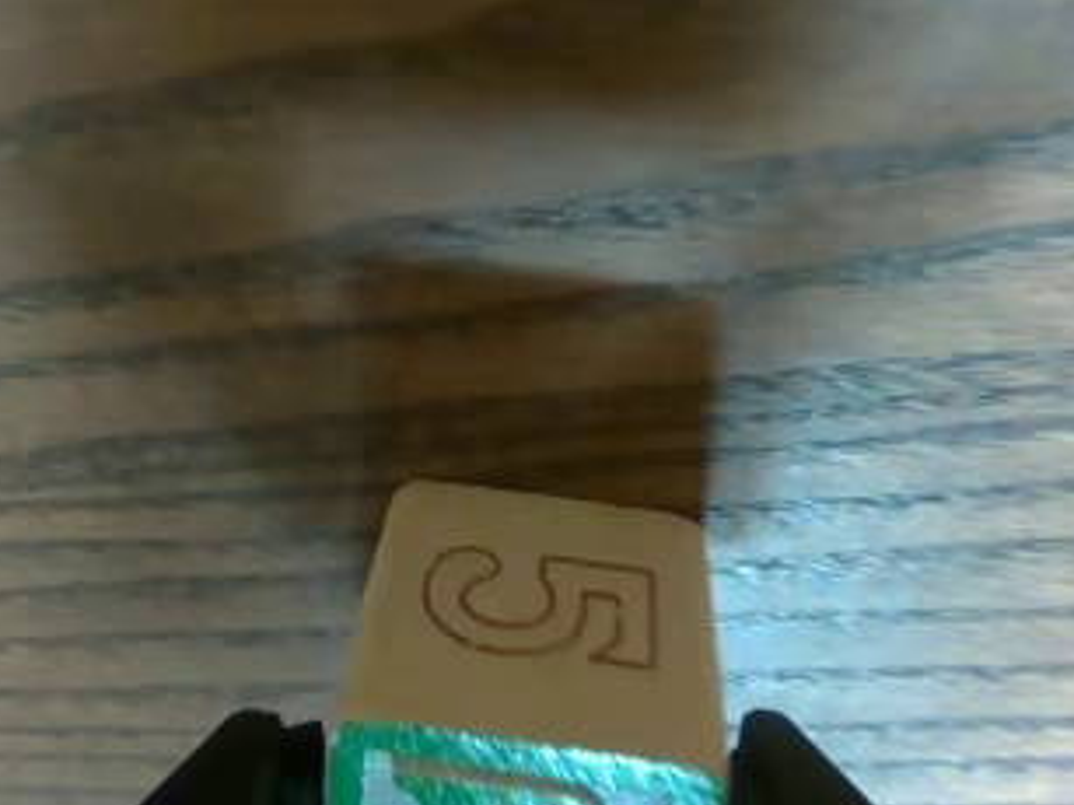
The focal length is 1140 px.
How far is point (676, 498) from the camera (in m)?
0.107
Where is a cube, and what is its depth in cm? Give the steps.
Pixel: (526, 761)
Opposite edges: (344, 715), (725, 769)
Size in the image = sqrt((725 - 344)^2 + (769 - 715)^2) = 385 px
Actual size: about 2.8 cm
Distance = focal length * actual size / size in the image = 1140 * 2.8 / 385 = 8.3 cm
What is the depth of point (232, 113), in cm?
9.3
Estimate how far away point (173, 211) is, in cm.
9.8
